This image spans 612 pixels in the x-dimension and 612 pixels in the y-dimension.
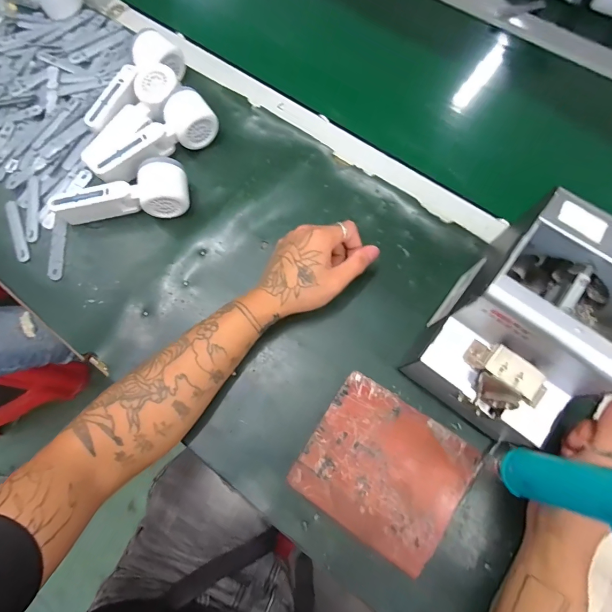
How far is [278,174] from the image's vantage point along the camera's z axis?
0.493 metres

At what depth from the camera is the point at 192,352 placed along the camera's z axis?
36.6 cm

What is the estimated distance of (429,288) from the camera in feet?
1.489

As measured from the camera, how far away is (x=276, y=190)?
0.483 metres

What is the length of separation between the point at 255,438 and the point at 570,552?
293mm

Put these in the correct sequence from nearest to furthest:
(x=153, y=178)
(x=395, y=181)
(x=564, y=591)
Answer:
(x=564, y=591) → (x=153, y=178) → (x=395, y=181)

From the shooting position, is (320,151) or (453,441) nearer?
(453,441)

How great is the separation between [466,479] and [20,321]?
0.717m

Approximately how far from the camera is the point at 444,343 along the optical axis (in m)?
0.353

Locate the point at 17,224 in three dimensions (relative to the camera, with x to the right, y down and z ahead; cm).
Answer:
(-37.7, -10.7, 45.4)

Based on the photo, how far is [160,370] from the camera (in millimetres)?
356

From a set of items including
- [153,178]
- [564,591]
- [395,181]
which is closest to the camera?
[564,591]

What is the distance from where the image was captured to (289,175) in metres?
0.492

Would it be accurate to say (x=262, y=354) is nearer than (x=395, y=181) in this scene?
Yes

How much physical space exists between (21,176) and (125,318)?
26.3cm

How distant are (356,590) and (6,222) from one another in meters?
0.665

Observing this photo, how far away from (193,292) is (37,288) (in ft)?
0.642

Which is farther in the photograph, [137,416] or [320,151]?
[320,151]

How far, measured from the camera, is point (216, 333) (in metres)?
0.372

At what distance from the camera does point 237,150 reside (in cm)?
50.4

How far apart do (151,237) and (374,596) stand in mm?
547

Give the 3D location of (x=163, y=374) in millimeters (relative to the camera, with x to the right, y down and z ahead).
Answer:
(-142, 68, 353)

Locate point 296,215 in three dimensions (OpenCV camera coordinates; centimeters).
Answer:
(-1.3, -11.7, 47.1)
